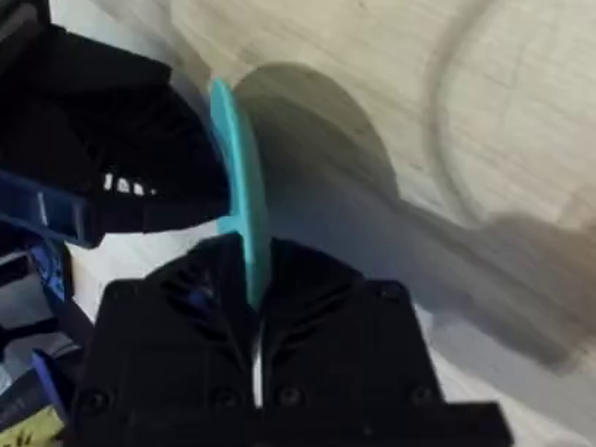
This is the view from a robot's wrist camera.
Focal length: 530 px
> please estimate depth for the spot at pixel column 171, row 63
About 10.1 in.
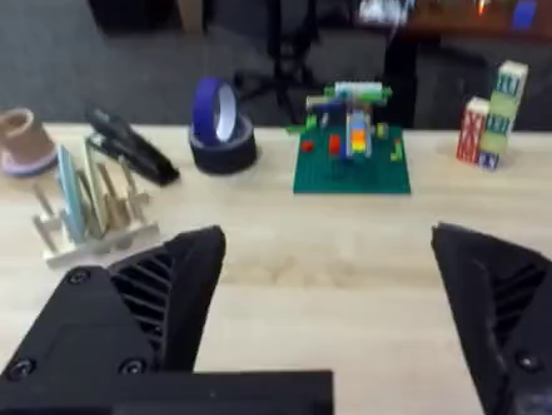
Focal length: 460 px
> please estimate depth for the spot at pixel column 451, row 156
About 25.6 in.
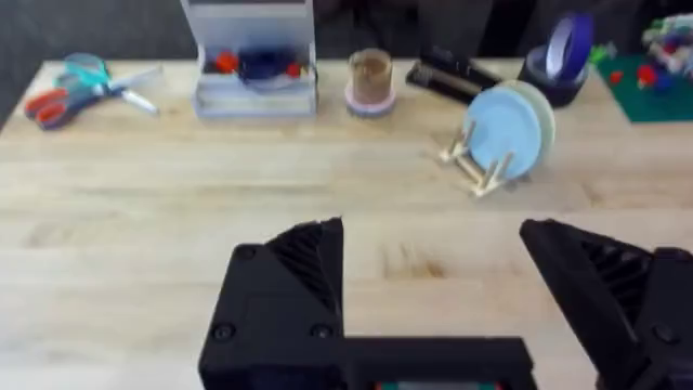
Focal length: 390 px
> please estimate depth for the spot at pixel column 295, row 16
About 22.8 in.
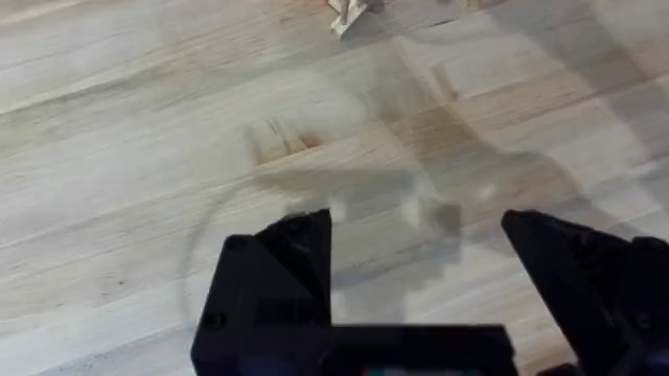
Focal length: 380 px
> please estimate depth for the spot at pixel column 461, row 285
About 16.7 in.
